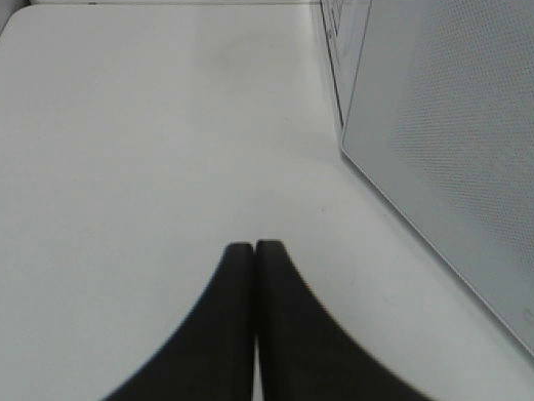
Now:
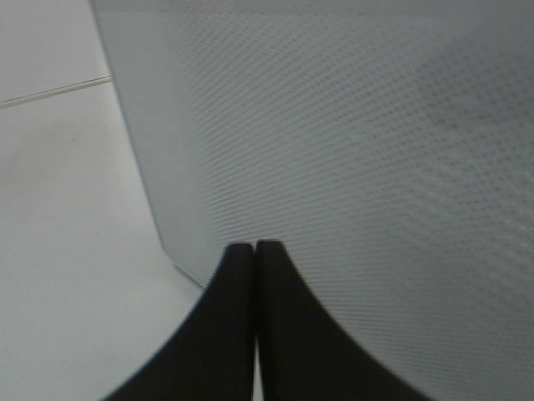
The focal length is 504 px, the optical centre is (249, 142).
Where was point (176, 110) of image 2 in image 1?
[413, 49]
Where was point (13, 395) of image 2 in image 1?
[226, 205]
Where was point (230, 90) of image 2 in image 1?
[468, 47]
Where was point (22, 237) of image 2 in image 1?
[232, 107]
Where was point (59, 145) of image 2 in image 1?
[261, 46]
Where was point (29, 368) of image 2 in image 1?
[236, 193]
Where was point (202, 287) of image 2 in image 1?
[360, 179]
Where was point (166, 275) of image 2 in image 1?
[334, 163]
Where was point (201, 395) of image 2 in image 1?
on the gripper
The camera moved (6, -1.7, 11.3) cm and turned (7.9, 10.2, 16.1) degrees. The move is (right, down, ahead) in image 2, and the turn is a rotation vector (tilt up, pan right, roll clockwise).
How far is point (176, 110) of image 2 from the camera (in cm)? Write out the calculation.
Match in image 1: (413, 49)
Lens distortion: small
Without the rotation = (413, 49) rotated by (-7.9, -10.2, -16.1) degrees = (296, 94)
Disparity in x = 296 − 176 = 120 px
Pixels from centre = 296 − 249 = 47 px
Depth = (focal length × move right − pixels from centre × move ahead) ÷ disparity = (504 × 6 − 47 × 11.3) ÷ 120 = (3024 − 531.1) ÷ 120 = 2492.9 ÷ 120 = 20.8 cm
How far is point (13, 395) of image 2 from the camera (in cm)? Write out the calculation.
Match in image 1: (226, 205)
Lens distortion: small
Without the rotation = (226, 205) rotated by (-7.9, -10.2, -16.1) degrees = (163, 296)
Disparity in x = 163 − 13 = 150 px
Pixels from centre = 163 − 249 = -86 px
Depth = (focal length × move right − pixels from centre × move ahead) ÷ disparity = (504 × 6 − (-86) × 11.3) ÷ 150 = (3024 − (-971.8)) ÷ 150 = 3995.8 ÷ 150 = 26.6 cm
